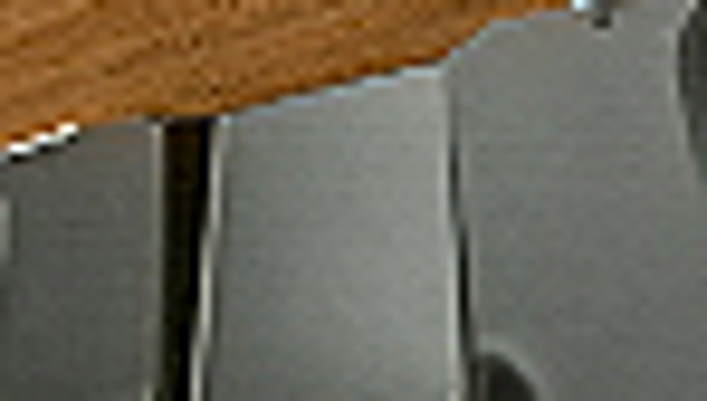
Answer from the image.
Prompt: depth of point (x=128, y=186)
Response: 569 mm

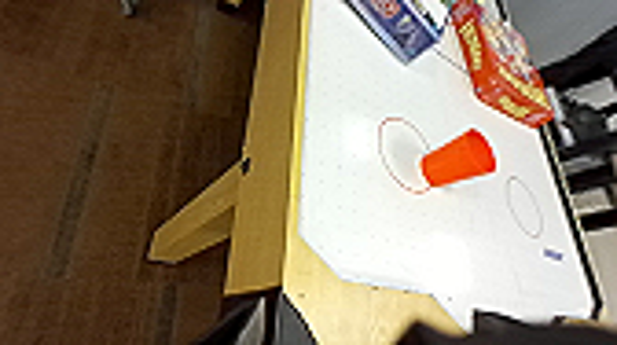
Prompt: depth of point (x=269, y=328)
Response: 243 mm

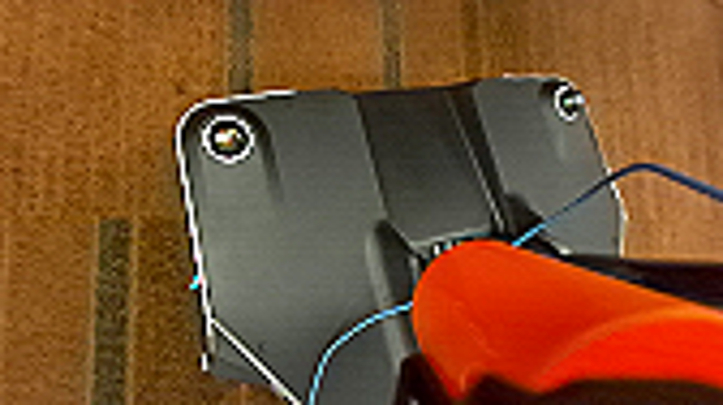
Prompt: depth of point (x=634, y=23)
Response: 1193 mm

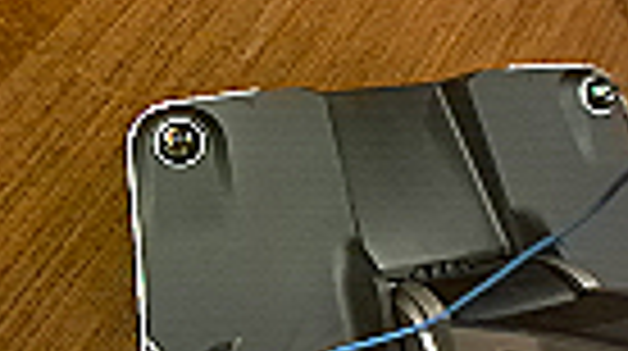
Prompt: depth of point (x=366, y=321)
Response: 408 mm

